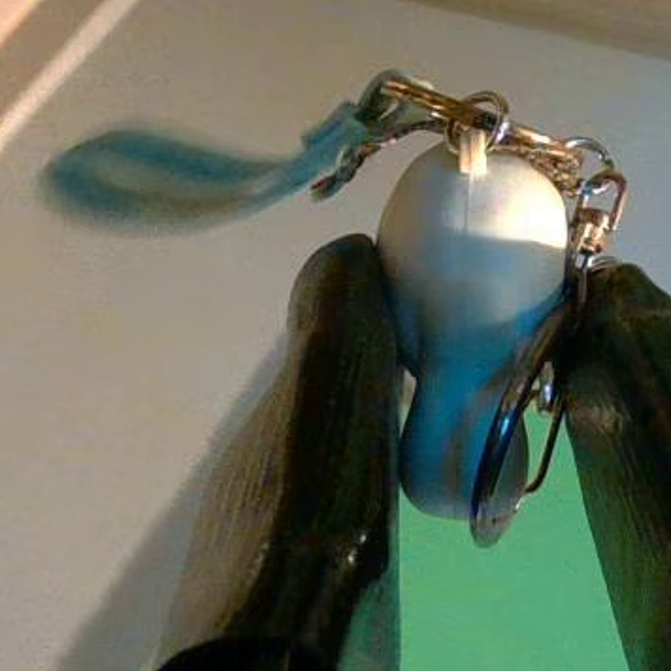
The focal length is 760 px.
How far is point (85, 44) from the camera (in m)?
0.78
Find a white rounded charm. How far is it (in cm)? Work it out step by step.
Pixel: (472, 245)
Edge pixels: (455, 517), (477, 171)
Apparent size = √((477 − 455)² + (517 − 171)²) = 347 px
Actual size ≈ 4.0 cm
Depth = focal length × actual size ÷ apparent size = 760 × 4.0 ÷ 347 = 8.8 cm
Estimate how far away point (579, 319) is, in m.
0.09
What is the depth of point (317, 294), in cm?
8.3
